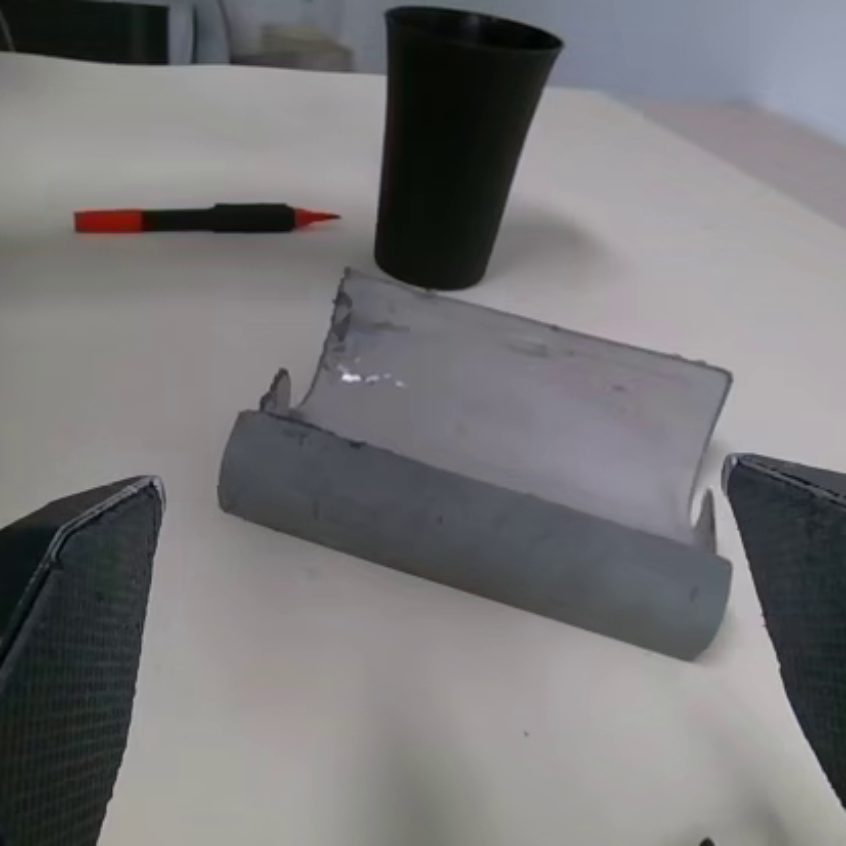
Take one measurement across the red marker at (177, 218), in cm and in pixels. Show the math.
Physical span ~ 14.0 cm
Edge pixels: (74, 218), (336, 218)
Apparent span = 336 - 74 = 262 px
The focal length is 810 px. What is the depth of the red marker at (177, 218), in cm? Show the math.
Depth = focal length * physical span / apparent span = 810 * 14.0 / 262 = 43.3 cm
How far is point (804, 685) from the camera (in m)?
0.085
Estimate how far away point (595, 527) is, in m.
0.235
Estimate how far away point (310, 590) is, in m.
0.238
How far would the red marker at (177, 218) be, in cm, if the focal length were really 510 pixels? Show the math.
Depth = focal length * physical span / apparent span = 510 * 14.0 / 262 = 27.3 cm
